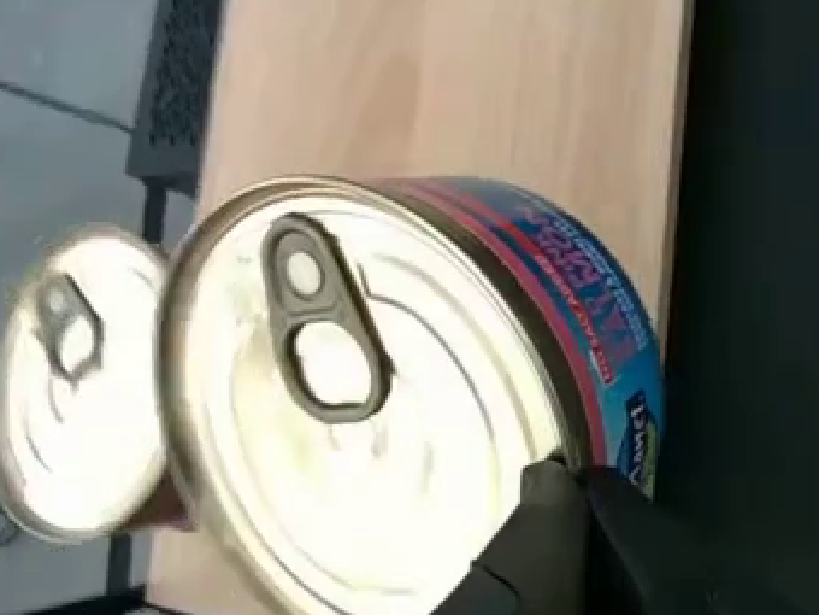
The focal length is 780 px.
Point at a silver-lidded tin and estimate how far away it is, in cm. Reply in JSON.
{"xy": [75, 432], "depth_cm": 21.0}
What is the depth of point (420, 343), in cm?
10.9
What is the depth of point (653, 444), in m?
0.125
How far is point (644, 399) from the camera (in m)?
0.121
